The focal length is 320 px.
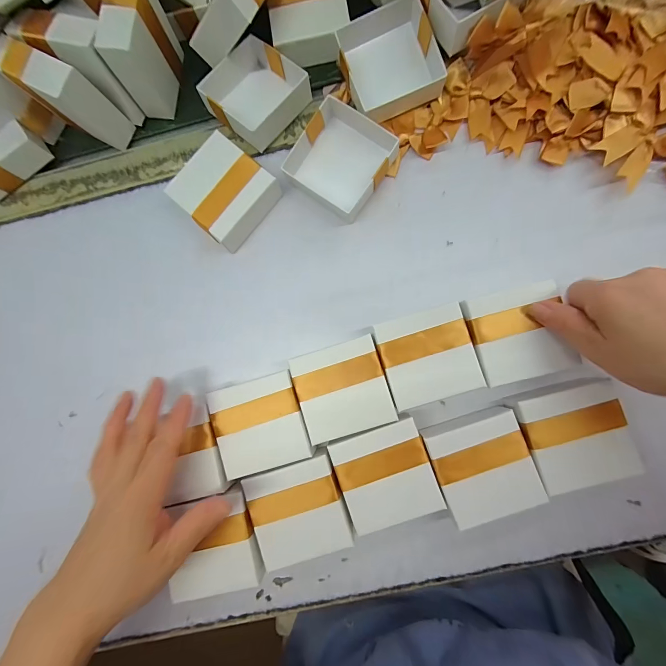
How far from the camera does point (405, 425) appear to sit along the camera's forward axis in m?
0.249

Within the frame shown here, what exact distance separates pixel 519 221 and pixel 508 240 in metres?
0.020

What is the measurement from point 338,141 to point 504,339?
21.5cm

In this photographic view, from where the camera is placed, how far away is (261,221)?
0.290 metres

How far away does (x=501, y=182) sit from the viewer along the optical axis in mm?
281

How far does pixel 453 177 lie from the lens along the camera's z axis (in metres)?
0.283

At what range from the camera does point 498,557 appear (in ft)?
0.848

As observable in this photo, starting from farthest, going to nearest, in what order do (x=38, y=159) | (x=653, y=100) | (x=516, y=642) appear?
(x=38, y=159)
(x=653, y=100)
(x=516, y=642)

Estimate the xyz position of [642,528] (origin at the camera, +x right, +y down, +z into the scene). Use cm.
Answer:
(24.2, 15.3, 25.2)

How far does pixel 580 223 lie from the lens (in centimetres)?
27.3

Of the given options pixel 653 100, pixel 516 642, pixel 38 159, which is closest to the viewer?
pixel 516 642

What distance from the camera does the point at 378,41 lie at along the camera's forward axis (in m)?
0.278

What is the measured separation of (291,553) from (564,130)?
0.394 meters

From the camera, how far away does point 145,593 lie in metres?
0.203

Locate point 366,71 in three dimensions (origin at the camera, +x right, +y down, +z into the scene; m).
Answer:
(0.029, -0.227, 0.281)

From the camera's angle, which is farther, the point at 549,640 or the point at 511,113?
the point at 511,113

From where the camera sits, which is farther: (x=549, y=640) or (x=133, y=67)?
(x=133, y=67)

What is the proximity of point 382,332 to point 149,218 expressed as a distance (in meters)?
0.235

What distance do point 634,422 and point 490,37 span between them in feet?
1.009

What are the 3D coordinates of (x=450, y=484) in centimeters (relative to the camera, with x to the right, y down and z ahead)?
(8.8, 11.4, 24.2)

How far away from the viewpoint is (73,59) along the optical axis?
0.255 metres

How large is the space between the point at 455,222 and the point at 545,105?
11.0cm

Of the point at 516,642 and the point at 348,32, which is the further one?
the point at 348,32
